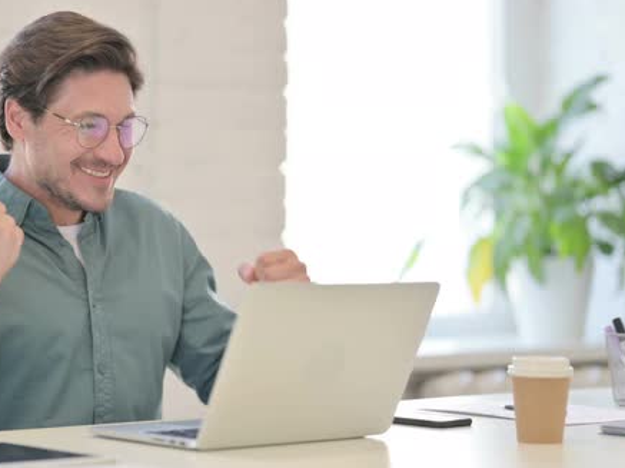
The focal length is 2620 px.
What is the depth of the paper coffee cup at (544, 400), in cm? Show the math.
Edges: (540, 355), (540, 444)
Actual span across the line of sight ≈ 11.8 cm
Span in the image = 444 - 355 = 89 px
Depth = focal length * actual span / span in the image = 2620 * 11.8 / 89 = 347.4 cm
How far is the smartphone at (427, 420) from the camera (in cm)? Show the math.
Edges: (393, 418), (471, 424)
Actual span across the line of sight ≈ 11.1 cm
Span in the image = sqrt((471 - 393)^2 + (424 - 418)^2) = 78 px
Depth = focal length * actual span / span in the image = 2620 * 11.1 / 78 = 372.8 cm
